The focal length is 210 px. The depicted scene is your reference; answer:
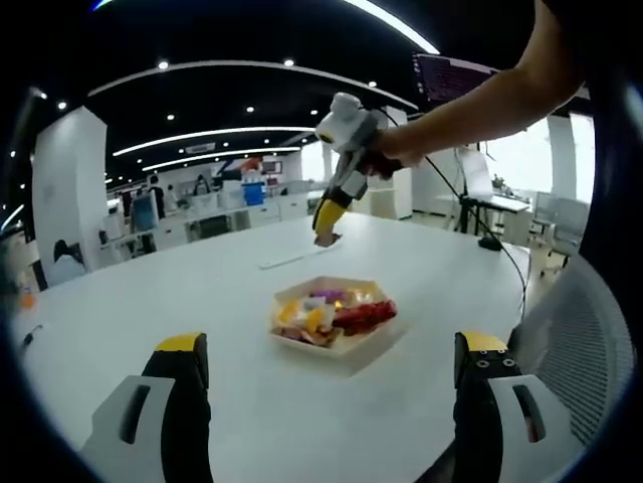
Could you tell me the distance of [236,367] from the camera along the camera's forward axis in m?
0.245

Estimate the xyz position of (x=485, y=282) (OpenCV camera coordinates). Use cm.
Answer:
(37.3, 9.2, 40.2)

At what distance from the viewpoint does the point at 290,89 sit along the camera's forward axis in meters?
3.088

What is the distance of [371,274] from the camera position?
515 millimetres

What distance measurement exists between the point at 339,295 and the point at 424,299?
0.172m

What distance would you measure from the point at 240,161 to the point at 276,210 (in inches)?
159.62

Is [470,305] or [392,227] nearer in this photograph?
[470,305]

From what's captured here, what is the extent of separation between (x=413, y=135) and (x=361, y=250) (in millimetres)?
473

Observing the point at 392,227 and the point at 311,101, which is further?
the point at 311,101

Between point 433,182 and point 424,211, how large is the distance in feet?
2.510

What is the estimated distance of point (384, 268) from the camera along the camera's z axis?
544mm

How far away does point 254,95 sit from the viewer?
10.023 ft

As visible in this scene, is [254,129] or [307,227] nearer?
[307,227]

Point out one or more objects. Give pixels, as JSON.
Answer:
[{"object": "container", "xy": [337, 348]}]

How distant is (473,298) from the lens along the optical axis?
35.4 centimetres

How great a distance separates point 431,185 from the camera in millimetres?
4530

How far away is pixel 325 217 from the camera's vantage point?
283 millimetres

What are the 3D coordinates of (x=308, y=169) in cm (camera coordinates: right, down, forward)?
(-56.1, -197.7, 540.9)
